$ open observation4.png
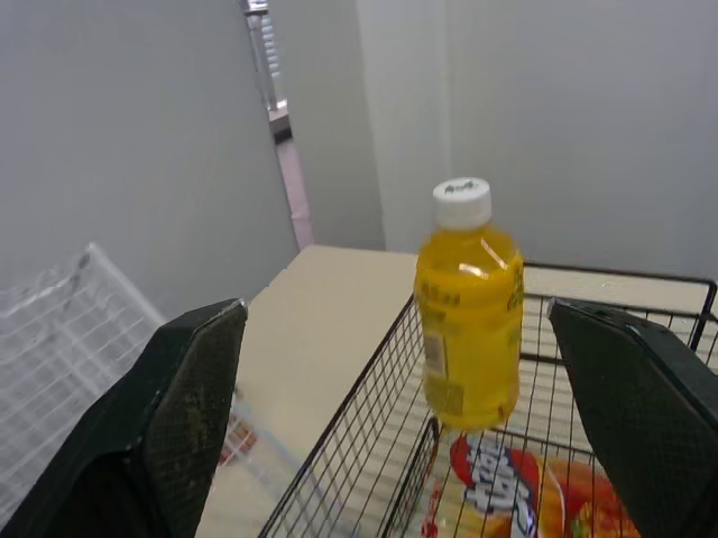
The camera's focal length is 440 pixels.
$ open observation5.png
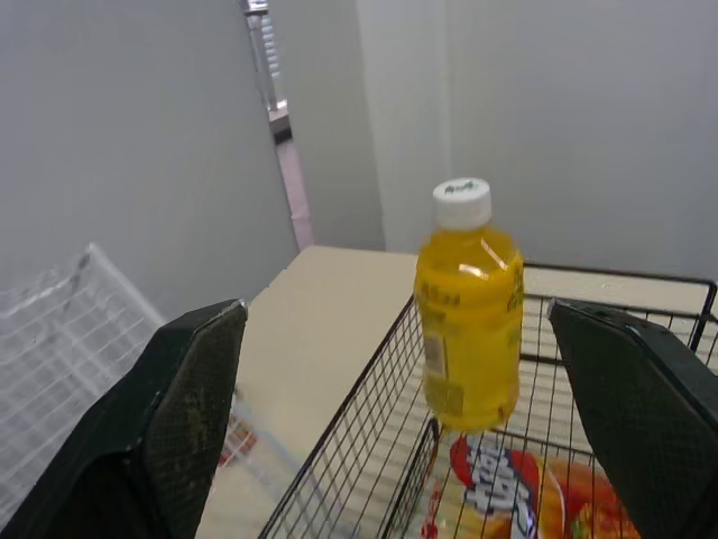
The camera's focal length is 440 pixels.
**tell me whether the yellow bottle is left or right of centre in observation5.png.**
right

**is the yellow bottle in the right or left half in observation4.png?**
right

